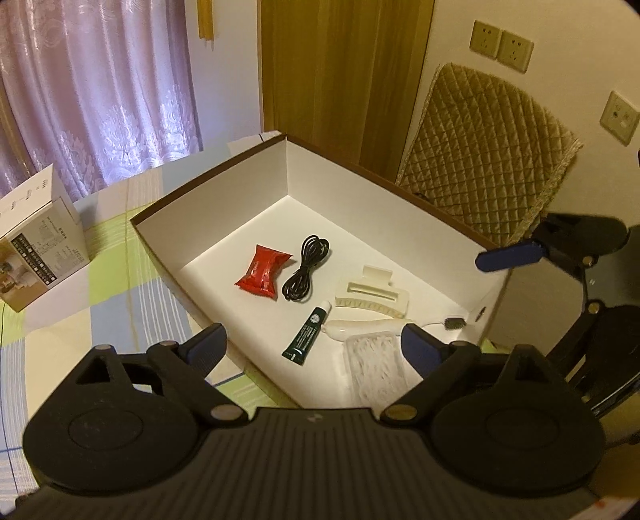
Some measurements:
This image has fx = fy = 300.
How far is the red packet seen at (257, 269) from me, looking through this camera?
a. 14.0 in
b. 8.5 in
a.

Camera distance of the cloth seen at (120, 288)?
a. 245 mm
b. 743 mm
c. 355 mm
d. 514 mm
c.

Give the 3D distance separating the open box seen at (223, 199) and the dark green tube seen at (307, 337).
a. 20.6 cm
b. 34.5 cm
a.

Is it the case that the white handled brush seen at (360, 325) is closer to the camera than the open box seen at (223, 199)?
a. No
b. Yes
b.

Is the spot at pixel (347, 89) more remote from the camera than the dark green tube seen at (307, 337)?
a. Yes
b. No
a.

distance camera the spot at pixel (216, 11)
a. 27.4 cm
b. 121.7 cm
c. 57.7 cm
c.

